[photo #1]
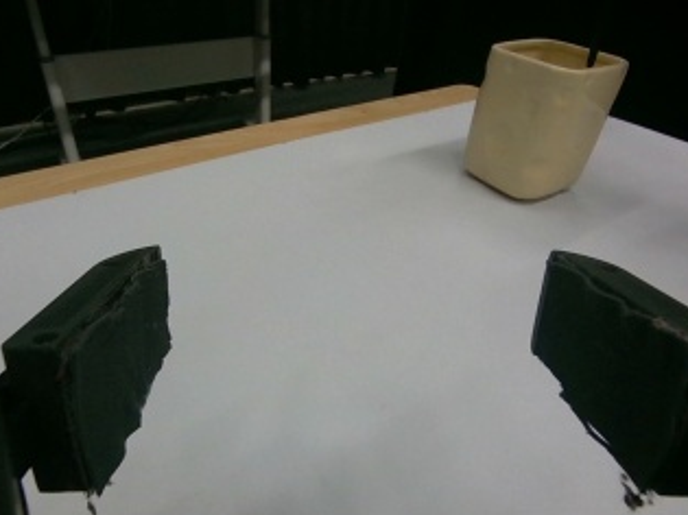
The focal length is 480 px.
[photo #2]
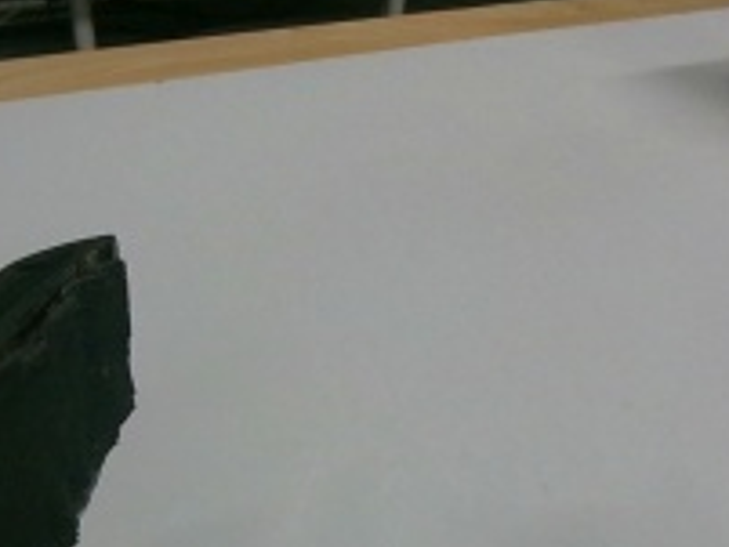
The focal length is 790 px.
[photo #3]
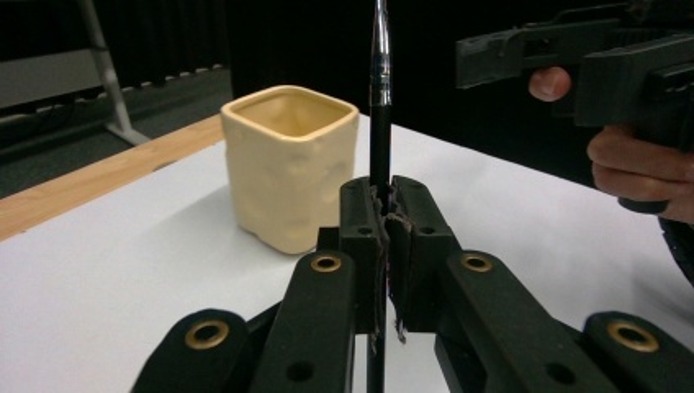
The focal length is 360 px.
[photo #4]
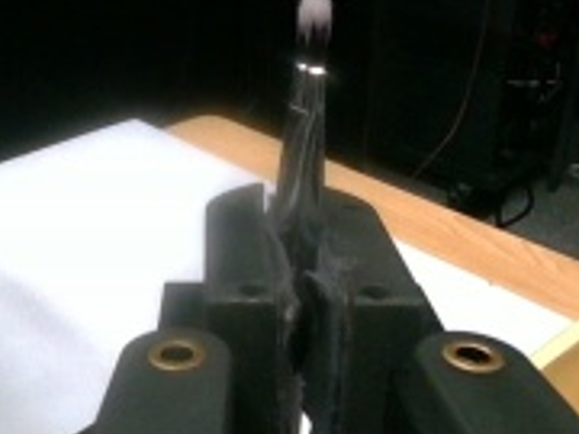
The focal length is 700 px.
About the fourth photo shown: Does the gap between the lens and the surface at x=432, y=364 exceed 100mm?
no
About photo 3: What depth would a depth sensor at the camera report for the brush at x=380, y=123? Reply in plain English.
The camera depth at the brush at x=380, y=123 is 92mm.
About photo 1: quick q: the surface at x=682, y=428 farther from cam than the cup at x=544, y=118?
no
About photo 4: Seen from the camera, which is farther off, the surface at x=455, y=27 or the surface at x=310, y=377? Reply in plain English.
Given the surface at x=455, y=27 and the surface at x=310, y=377, the farther one from the lens is the surface at x=455, y=27.
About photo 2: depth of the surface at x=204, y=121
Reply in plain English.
The surface at x=204, y=121 has a depth from the camera of 392mm.
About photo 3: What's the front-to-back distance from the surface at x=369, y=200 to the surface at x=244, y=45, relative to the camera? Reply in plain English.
Along the viewing axis, the surface at x=244, y=45 lies beyond the surface at x=369, y=200 by 1199mm.
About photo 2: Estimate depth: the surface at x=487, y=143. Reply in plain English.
The surface at x=487, y=143 sits 398mm from the camera.
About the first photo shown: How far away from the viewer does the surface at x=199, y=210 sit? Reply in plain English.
The surface at x=199, y=210 has a depth from the camera of 357mm.
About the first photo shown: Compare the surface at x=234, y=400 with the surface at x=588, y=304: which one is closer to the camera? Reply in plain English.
Looking at the surface at x=234, y=400 and the surface at x=588, y=304, the camera sits closer to the surface at x=588, y=304.
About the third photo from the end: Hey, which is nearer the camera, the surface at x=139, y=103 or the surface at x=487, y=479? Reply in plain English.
Depth-wise, of the surface at x=139, y=103 and the surface at x=487, y=479, the nearer is the surface at x=487, y=479.
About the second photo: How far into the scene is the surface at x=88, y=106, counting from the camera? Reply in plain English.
The camera sees the surface at x=88, y=106 at a depth of 394mm.
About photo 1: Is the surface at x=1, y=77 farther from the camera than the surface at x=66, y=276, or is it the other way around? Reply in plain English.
Out of the surface at x=1, y=77 and the surface at x=66, y=276, the one further from the camera is the surface at x=1, y=77.
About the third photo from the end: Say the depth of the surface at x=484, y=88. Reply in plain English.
The image puts the surface at x=484, y=88 at a depth of 450mm.
